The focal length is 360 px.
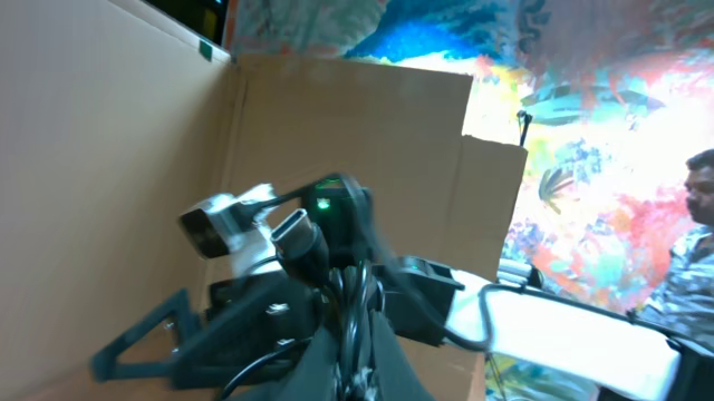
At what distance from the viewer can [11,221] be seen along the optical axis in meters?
0.586

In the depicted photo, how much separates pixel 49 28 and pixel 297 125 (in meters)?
0.511

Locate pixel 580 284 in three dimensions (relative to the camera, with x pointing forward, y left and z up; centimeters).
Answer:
(213.1, -132.5, -49.6)

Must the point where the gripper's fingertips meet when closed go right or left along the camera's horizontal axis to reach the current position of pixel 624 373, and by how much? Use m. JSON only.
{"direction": "right", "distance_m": 0.221}

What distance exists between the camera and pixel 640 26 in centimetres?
192.4

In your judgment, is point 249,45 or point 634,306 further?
point 249,45

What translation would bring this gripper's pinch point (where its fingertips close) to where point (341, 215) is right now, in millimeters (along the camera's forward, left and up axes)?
(223, 13, 21)

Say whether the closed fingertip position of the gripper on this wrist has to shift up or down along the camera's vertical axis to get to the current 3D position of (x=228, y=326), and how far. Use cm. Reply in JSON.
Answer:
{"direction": "down", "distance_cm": 3.5}

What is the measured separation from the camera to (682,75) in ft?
6.244

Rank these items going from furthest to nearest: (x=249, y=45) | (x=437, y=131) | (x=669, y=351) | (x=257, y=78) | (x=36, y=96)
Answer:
1. (x=249, y=45)
2. (x=257, y=78)
3. (x=437, y=131)
4. (x=36, y=96)
5. (x=669, y=351)

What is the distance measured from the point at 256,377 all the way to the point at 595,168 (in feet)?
7.675

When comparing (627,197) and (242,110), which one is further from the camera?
(627,197)

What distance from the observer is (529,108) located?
6.839 ft

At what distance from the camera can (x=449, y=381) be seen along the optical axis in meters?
0.889

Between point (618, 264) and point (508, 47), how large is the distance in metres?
1.411

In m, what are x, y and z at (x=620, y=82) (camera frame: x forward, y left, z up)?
(1.973, -1.453, 0.654)

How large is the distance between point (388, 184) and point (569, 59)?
5.794 feet

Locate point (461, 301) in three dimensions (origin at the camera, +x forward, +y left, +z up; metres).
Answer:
(0.311, -0.089, -0.086)

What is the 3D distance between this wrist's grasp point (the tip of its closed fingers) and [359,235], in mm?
225

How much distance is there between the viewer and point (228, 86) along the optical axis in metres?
0.985

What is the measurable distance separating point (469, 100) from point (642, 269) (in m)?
1.926

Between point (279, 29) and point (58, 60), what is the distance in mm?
2135

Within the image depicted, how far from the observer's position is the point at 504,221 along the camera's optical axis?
2.620 feet

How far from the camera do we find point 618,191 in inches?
79.79

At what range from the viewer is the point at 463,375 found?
87.7cm

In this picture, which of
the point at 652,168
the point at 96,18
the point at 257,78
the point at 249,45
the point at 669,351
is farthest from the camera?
the point at 249,45

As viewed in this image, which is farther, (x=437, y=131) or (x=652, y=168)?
(x=652, y=168)
